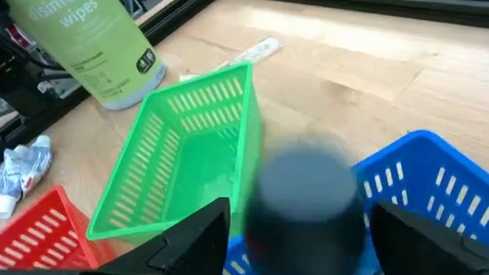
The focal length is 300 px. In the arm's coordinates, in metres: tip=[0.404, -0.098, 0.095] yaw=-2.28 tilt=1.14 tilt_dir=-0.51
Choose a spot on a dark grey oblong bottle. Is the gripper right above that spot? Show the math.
Dark grey oblong bottle: at (306, 235)
Spot straight below the gripper: (297, 211)
Error right in the image ≈ 0.002 m
Error up in the image ≈ -0.010 m
Image right, in the arm's axes = (cos(yaw), sin(yaw)) = (cos(-2.28), sin(-2.28)) = (-0.651, -0.759)
Image up, in the arm's axes = (-sin(yaw), cos(yaw)) = (0.759, -0.651)
Move = error right × image right + error up × image up = 0.002 × (-0.651, -0.759) + (-0.010) × (0.759, -0.651) = (-0.009, 0.005) m
Goal = tip + move = (0.404, -0.098) + (-0.009, 0.005) = (0.395, -0.093) m
Length of the move = √((-0.009)² + 0.005²) = 0.010 m
Lined up (within 0.02 m)? 0.010 < 0.02, so yes
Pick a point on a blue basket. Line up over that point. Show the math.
Blue basket: at (419, 175)
Spot straight below the gripper: (297, 211)
Error right in the image ≈ 0.052 m
Error up in the image ≈ 0.044 m
Image right, in the arm's axes = (cos(yaw), sin(yaw)) = (cos(-2.28), sin(-2.28)) = (-0.651, -0.759)
Image up, in the arm's axes = (-sin(yaw), cos(yaw)) = (0.759, -0.651)
Move = error right × image right + error up × image up = 0.052 × (-0.651, -0.759) + 0.044 × (0.759, -0.651) = (0.000, -0.068) m
Goal = tip + move = (0.404, -0.098) + (0.000, -0.068) = (0.404, -0.166) m
Length of the move = √(0.000² + (-0.068)²) = 0.068 m
Lined up before moving (within 0.02 m)? 0.068 ≥ 0.02, so no
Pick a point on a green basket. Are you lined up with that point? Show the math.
Green basket: at (188, 159)
Spot straight below the gripper: (297, 211)
Error right in the image ≈ -0.136 m
Error up in the image ≈ 0.144 m
Image right, in the arm's axes = (cos(yaw), sin(yaw)) = (cos(-2.28), sin(-2.28)) = (-0.651, -0.759)
Image up, in the arm's axes = (-sin(yaw), cos(yaw)) = (0.759, -0.651)
Move = error right × image right + error up × image up = -0.136 × (-0.651, -0.759) + 0.144 × (0.759, -0.651) = (0.198, 0.009) m
Goal = tip + move = (0.404, -0.098) + (0.198, 0.009) = (0.602, -0.089) m
Length of the move = √(0.198² + 0.009²) = 0.198 m
Lined up (within 0.02 m)? 0.198 ≥ 0.02, so no
